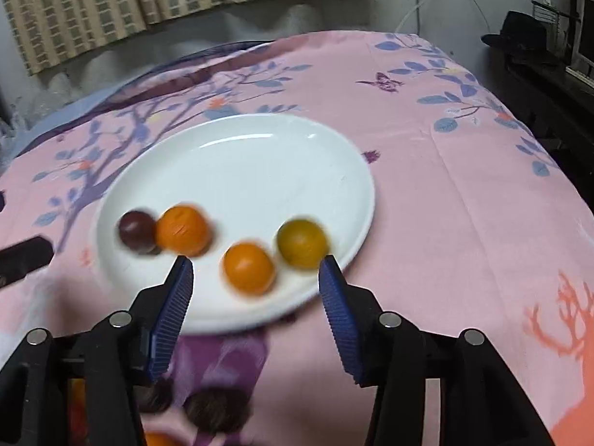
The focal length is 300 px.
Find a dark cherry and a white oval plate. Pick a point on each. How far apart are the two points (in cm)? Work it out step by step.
Dark cherry: pixel (137, 225), depth ≈ 23.3 cm
White oval plate: pixel (256, 173), depth ≈ 31.1 cm
Offset in the image plane ≈ 10.8 cm
Depth offset = 31.1 − 23.3 = 7.8 cm
Total distance = √(offset in the image plane² + depth offset²) = √(10.8² + 7.8²) = 13.3 cm
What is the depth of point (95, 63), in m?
1.06
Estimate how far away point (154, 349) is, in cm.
6.8
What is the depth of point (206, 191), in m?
0.30
